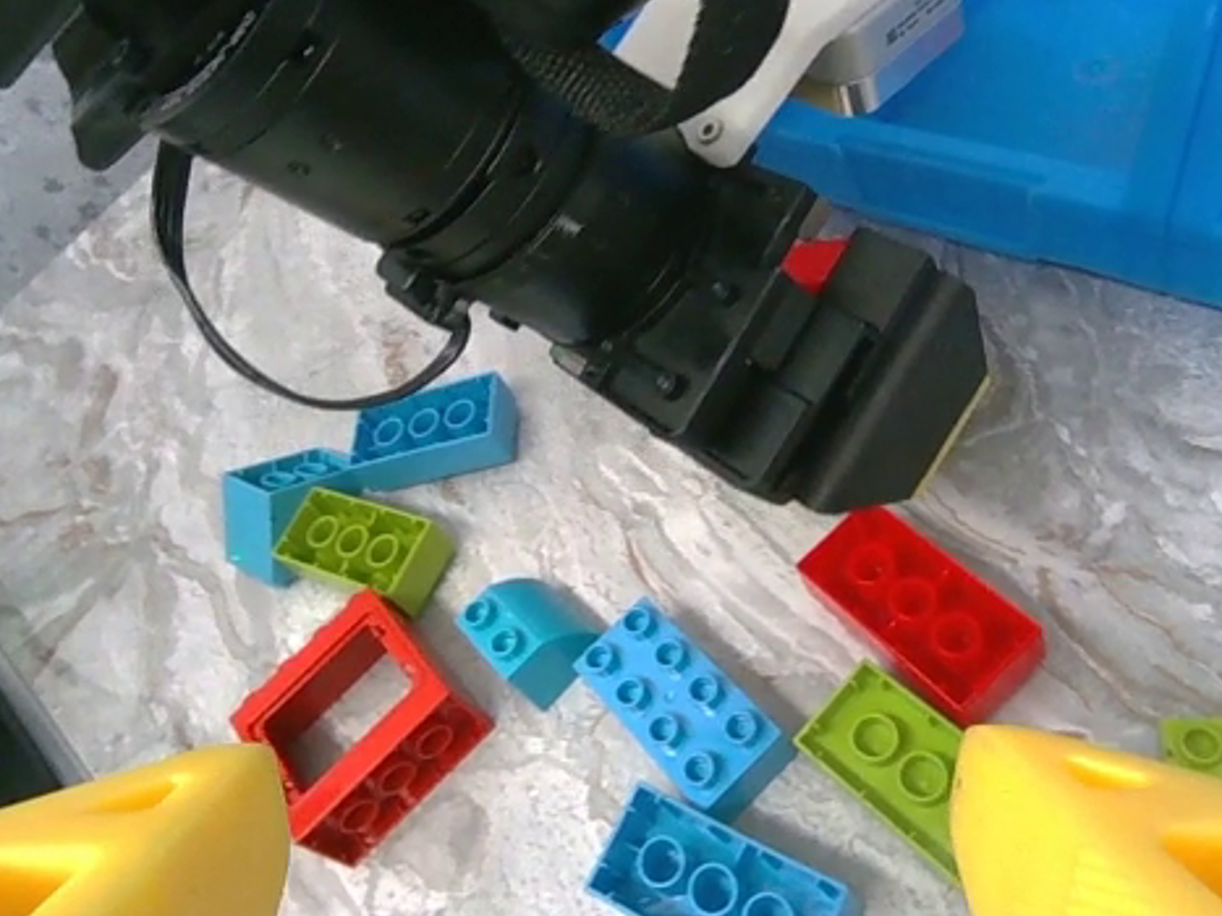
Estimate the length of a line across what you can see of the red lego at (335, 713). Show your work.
Physical size ≈ 6.3 cm
Edges: (287, 663), (418, 799)
Size in the image = √((418 - 287)² + (799 - 663)²) = 189 px
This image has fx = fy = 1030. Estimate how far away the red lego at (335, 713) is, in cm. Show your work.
Distance from the camera = focal length × physical size / size in the image = 1030 × 6.3 / 189 = 34.3 cm
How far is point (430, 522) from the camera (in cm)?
37.0
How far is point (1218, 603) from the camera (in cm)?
27.5
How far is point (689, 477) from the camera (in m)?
0.366
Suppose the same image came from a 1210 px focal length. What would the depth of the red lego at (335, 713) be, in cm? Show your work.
Distance from the camera = focal length × physical size / size in the image = 1210 × 6.3 / 189 = 40.3 cm
